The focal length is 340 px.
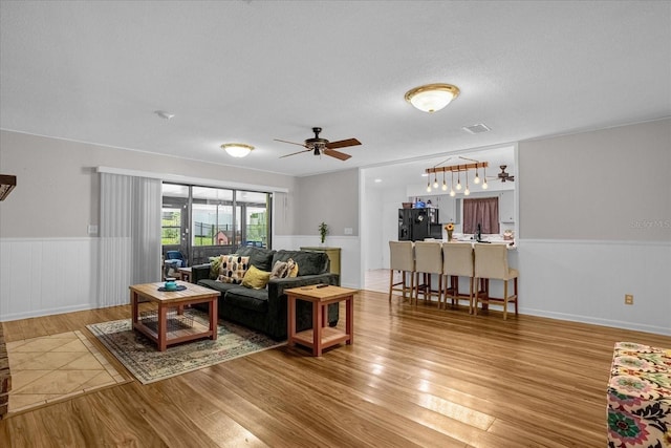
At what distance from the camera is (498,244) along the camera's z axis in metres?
4.74

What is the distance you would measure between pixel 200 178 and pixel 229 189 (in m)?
0.78

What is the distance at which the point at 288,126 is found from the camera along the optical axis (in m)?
4.29

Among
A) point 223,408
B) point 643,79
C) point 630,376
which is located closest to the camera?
point 630,376

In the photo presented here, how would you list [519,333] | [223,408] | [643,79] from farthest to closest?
[519,333], [643,79], [223,408]

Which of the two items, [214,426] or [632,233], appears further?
[632,233]

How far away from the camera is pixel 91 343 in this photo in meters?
3.57

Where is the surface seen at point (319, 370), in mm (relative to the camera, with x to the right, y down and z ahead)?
(-139, 1259, 2943)

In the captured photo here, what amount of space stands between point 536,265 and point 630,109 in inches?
86.3

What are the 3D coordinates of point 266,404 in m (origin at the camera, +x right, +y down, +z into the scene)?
(-0.48, 1.25, 2.38)

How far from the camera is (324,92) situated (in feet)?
10.6

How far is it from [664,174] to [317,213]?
18.8 feet

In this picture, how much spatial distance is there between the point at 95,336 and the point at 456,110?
15.4 ft

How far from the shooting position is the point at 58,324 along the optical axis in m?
4.28

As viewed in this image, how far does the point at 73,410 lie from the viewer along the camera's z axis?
230cm

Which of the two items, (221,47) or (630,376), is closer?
(630,376)

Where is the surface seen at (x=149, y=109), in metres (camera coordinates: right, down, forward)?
(-2.01, -1.24, 3.71)

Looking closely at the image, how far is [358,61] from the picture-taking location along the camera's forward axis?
264 centimetres

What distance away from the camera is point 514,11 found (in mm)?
2027

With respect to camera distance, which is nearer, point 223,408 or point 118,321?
point 223,408

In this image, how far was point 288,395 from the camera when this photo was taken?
2514 millimetres

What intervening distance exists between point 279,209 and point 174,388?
554cm

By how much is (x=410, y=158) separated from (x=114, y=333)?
5.16 metres
